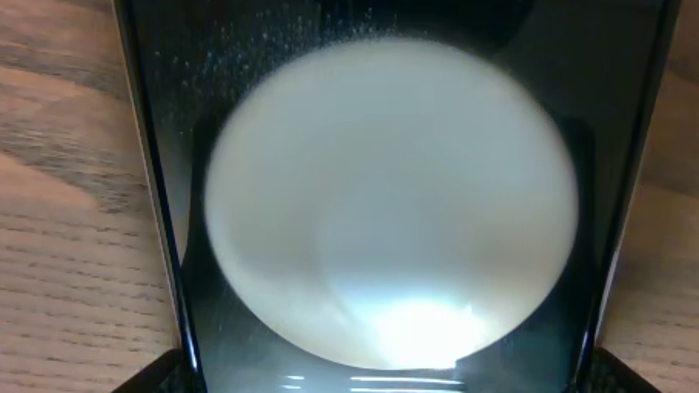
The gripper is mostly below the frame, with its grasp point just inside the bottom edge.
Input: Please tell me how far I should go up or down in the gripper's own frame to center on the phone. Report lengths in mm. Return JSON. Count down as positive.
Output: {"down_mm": -37}
